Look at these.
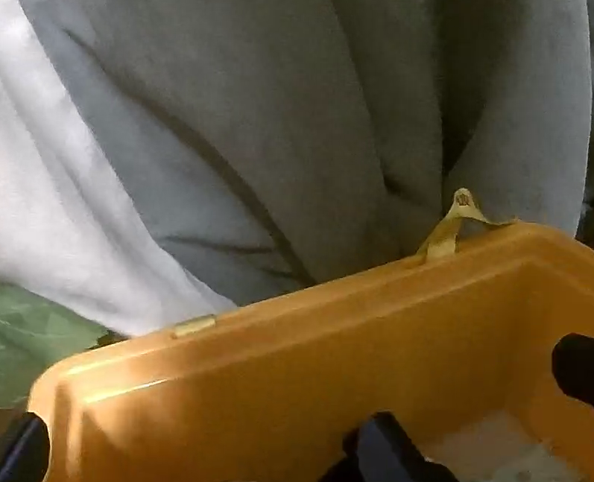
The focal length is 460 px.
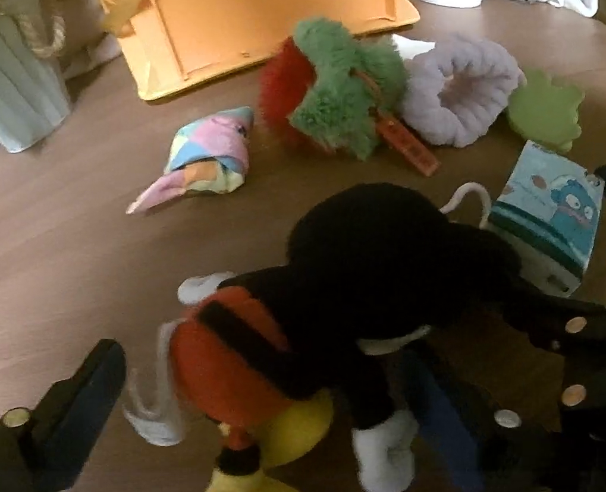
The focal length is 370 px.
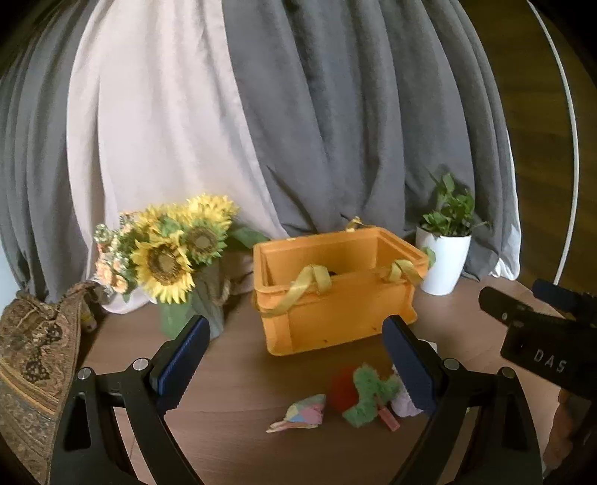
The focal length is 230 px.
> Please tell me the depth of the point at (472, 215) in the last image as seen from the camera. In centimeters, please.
38
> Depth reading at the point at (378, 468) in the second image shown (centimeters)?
8
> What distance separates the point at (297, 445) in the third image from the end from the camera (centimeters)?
23
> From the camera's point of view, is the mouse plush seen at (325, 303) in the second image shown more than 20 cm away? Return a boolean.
false
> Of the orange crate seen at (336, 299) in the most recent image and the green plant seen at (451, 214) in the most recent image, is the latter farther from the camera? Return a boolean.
true
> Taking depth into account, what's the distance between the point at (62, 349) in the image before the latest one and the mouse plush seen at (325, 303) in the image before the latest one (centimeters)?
14
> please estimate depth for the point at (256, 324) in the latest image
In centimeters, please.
45
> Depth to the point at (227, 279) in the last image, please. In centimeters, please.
41
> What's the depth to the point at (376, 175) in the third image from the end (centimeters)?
26
